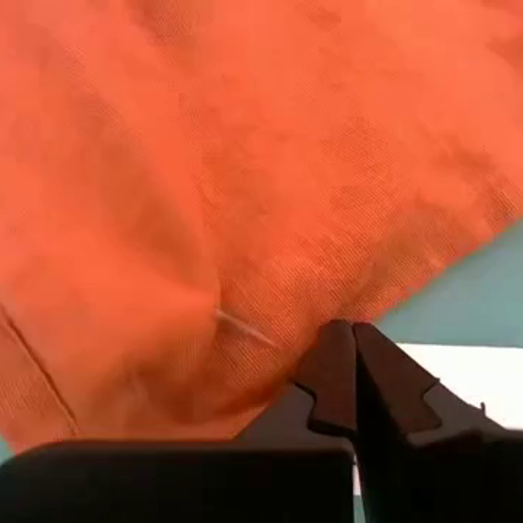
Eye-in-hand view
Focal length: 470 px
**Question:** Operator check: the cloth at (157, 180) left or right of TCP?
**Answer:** Left

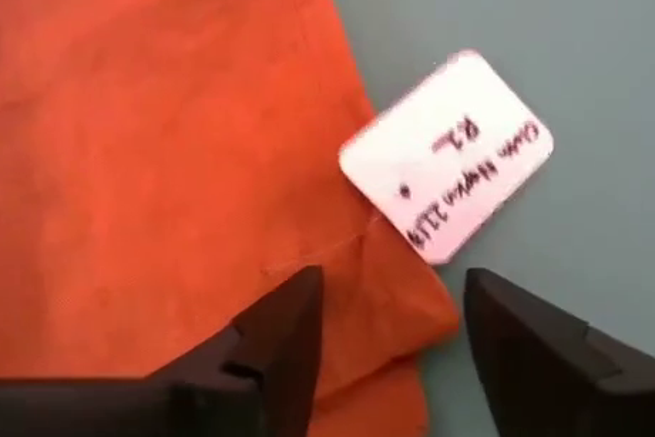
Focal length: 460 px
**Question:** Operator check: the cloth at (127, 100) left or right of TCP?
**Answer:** Left

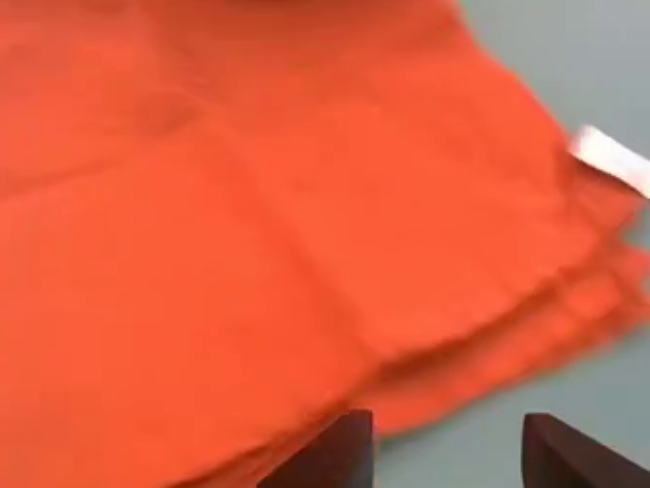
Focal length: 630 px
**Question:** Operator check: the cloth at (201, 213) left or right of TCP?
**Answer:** Left

